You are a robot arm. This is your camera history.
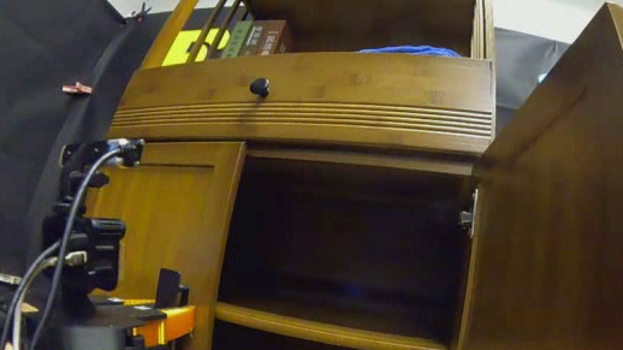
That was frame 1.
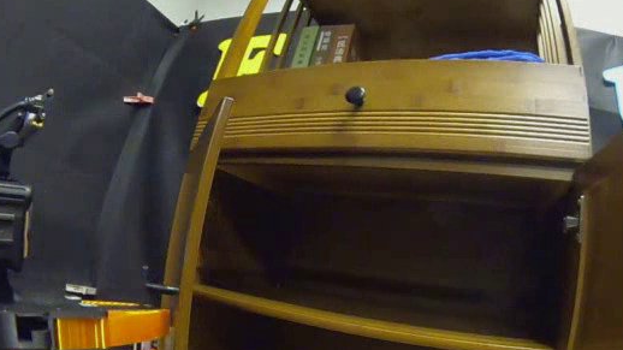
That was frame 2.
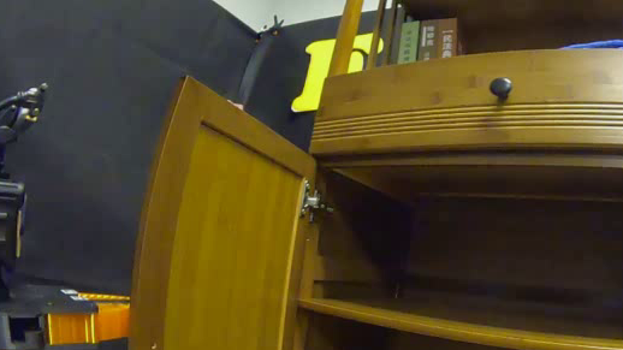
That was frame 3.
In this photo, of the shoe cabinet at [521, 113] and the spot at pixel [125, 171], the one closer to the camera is the shoe cabinet at [521, 113].
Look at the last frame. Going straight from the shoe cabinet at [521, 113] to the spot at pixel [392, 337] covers 57.1 cm.
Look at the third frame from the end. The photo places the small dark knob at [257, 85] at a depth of 47.9 cm.
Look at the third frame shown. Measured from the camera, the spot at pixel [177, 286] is 34.6 cm away.
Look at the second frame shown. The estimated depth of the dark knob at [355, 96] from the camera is 47.7 cm.
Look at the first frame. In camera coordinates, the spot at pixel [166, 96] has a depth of 55.2 cm.
